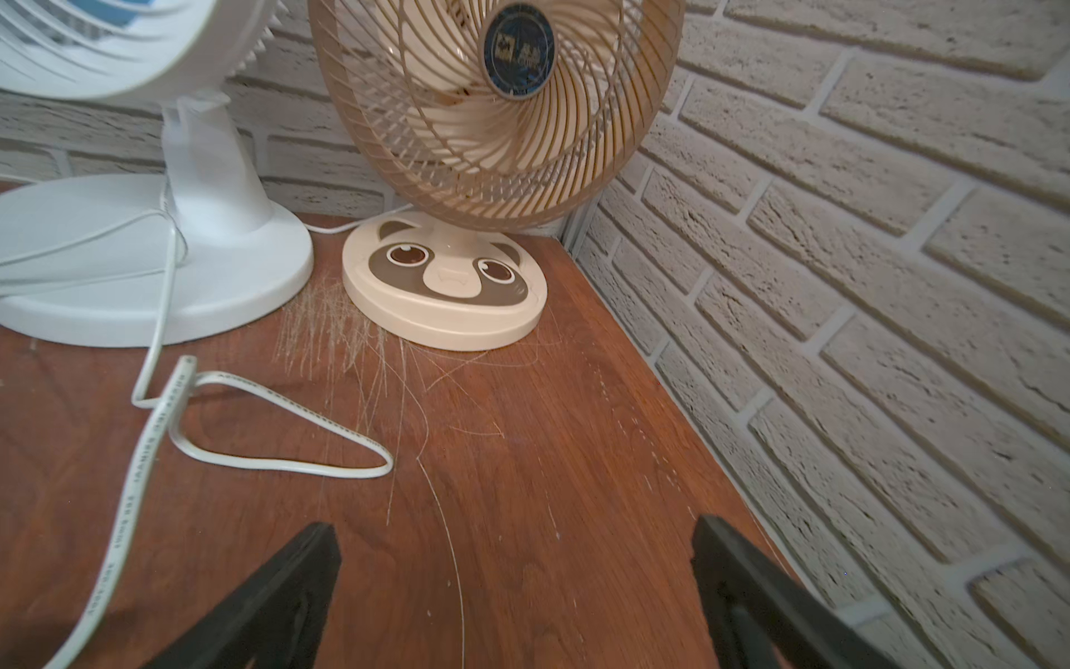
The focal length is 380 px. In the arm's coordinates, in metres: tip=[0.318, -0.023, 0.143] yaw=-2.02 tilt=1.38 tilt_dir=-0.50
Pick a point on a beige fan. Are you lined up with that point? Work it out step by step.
Beige fan: at (492, 105)
Spot straight below the gripper: below the image
Offset right in the image: about -0.036 m
Offset up in the image: about 0.256 m
Image right, in the arm's axes = (cos(yaw), sin(yaw)) = (cos(-2.02), sin(-2.02)) = (-0.434, -0.901)
Image up, in the arm's axes = (-sin(yaw), cos(yaw)) = (0.901, -0.434)
Move = offset right * image right + offset up * image up = -0.036 * (-0.434, -0.901) + 0.256 * (0.901, -0.434) = (0.246, -0.079) m
New position = tip + move = (0.318, -0.023) + (0.246, -0.079) = (0.564, -0.102) m
Length of the move = sqrt(0.246^2 + (-0.079)^2) = 0.258 m
Lined up (within 0.02 m)? 0.258 >= 0.02, so no
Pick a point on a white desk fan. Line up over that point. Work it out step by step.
White desk fan: at (223, 184)
Spot straight below the gripper: below the image
Offset right in the image: about -0.235 m
Offset up in the image: about 0.257 m
Image right, in the arm's axes = (cos(yaw), sin(yaw)) = (cos(-2.02), sin(-2.02)) = (-0.434, -0.901)
Image up, in the arm's axes = (-sin(yaw), cos(yaw)) = (0.901, -0.434)
Move = offset right * image right + offset up * image up = -0.235 * (-0.434, -0.901) + 0.257 * (0.901, -0.434) = (0.334, 0.100) m
New position = tip + move = (0.318, -0.023) + (0.334, 0.100) = (0.652, 0.077) m
Length of the move = sqrt(0.334^2 + 0.100^2) = 0.349 m
Already lined up (within 0.02 m)? 0.349 >= 0.02, so no
